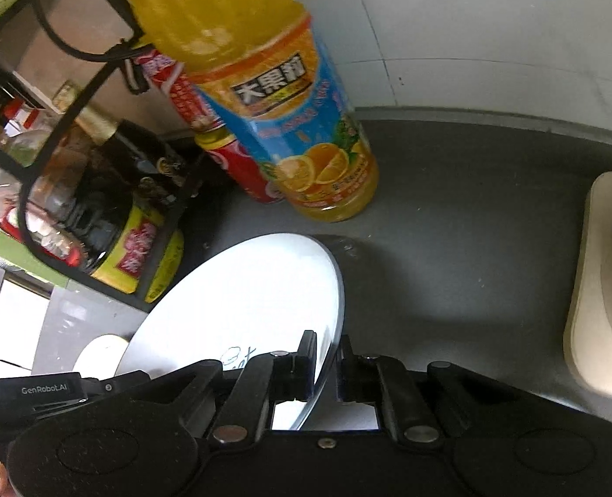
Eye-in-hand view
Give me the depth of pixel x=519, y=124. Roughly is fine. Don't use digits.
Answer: Nineteen centimetres
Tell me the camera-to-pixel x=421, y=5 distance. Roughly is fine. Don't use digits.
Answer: Fifteen centimetres
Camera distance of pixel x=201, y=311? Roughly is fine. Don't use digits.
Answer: Twenty-one centimetres
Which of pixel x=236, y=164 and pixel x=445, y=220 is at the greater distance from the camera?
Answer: Pixel x=236, y=164
